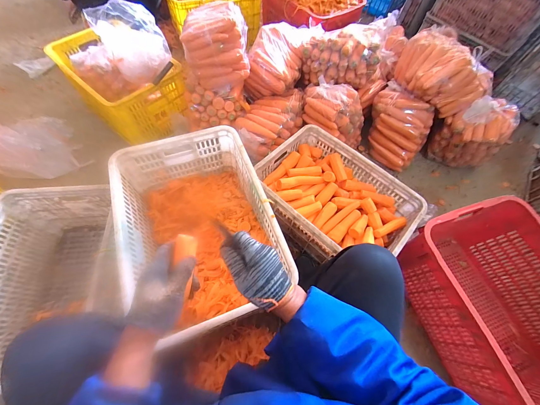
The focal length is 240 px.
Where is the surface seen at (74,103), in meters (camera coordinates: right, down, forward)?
(-1.058, -0.534, 1.278)

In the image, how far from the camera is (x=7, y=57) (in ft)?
4.712

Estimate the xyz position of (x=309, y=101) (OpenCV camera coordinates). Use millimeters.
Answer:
(181, -459, 1075)

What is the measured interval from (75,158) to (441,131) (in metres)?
1.850

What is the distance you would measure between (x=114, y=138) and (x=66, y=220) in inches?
19.84

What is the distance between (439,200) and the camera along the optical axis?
1.241 meters

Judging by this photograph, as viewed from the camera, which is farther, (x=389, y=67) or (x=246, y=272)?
(x=389, y=67)

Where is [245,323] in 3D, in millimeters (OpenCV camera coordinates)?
(-85, 417, 820)

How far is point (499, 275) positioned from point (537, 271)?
0.126 meters

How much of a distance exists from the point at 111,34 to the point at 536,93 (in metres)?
2.636

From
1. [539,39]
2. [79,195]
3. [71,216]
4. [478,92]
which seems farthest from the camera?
[539,39]

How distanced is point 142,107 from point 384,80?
121.0 centimetres

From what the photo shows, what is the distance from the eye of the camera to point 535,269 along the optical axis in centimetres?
90.0

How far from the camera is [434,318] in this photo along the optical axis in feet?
2.741

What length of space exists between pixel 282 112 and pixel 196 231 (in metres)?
0.644

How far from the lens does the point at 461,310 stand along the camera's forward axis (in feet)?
2.201

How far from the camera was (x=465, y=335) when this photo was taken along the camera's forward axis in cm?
69.2

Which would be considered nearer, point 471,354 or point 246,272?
point 246,272

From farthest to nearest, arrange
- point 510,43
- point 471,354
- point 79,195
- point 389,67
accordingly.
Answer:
point 510,43
point 389,67
point 79,195
point 471,354

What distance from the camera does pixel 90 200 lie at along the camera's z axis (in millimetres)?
822

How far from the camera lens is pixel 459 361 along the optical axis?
0.749 meters

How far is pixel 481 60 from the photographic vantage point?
1.223 meters
